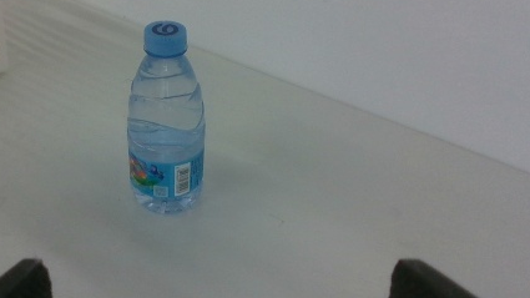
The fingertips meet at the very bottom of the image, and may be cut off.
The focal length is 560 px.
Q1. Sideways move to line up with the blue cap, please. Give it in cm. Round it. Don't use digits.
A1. left three centimetres

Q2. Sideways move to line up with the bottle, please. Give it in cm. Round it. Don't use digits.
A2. left three centimetres

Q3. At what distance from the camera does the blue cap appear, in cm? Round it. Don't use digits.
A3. forty centimetres

